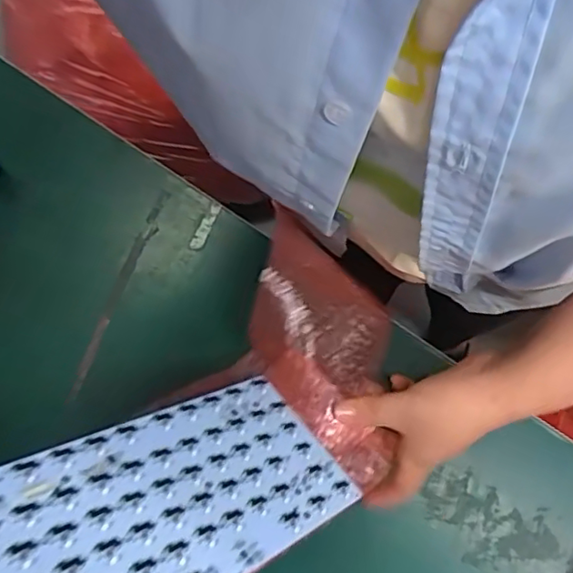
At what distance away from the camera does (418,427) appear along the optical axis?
1.211ft

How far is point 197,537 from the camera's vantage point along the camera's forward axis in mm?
335

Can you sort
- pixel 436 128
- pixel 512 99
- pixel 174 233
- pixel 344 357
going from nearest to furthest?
pixel 512 99
pixel 436 128
pixel 344 357
pixel 174 233

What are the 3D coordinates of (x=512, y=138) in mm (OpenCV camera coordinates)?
(80, -52, 194)

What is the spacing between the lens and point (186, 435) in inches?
15.30

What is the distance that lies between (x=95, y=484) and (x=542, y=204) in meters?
0.28

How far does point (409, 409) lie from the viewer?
0.37m

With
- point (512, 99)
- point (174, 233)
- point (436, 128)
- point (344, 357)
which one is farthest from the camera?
point (174, 233)

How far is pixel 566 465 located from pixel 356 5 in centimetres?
39.7

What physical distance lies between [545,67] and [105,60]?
41.04 inches

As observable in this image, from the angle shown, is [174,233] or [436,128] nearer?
[436,128]

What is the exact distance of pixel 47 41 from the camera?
1170mm

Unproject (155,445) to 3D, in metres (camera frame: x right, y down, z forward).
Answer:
(-0.077, 0.099, 0.375)

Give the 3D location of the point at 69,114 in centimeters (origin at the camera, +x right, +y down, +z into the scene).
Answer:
(-20.5, -16.9, 62.4)

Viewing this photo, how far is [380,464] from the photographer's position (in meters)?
0.41

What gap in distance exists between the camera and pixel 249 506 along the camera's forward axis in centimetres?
36.1

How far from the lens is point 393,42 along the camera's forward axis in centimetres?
19.1

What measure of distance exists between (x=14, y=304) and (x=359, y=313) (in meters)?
0.35

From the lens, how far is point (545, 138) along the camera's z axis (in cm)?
18.8

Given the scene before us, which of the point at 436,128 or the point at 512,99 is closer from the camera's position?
the point at 512,99

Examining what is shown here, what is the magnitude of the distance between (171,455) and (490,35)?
30.1cm

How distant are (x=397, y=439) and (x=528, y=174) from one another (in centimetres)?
27.4
